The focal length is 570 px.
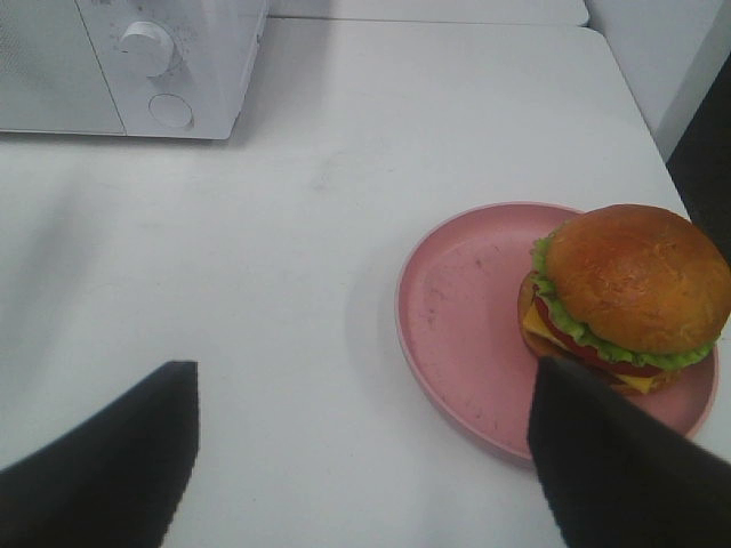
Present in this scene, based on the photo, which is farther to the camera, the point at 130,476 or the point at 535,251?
the point at 535,251

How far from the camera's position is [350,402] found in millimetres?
369

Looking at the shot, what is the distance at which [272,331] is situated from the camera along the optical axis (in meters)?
0.403

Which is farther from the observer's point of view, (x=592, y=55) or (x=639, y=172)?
(x=592, y=55)

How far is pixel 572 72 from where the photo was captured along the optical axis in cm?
62.1

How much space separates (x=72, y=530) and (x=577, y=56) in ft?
2.234

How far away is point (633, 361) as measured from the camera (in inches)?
12.52

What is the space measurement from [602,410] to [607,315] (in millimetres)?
237

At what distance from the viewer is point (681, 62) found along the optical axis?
1.762 ft

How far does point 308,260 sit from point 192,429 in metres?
0.332

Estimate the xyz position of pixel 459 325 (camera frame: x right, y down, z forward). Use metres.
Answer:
(0.066, 0.052, 0.399)

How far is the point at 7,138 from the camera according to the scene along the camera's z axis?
0.534 metres

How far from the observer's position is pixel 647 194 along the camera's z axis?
0.499 metres

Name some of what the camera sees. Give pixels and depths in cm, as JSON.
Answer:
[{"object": "burger", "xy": [623, 297], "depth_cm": 30.7}, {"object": "shallow round pink plate", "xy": [457, 309], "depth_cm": 40.7}]

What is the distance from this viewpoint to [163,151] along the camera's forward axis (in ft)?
1.726

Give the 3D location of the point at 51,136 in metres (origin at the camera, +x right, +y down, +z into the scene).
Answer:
(-0.292, -0.108, 0.536)

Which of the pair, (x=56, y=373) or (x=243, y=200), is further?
(x=243, y=200)

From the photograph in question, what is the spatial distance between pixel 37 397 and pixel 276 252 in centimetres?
18.7
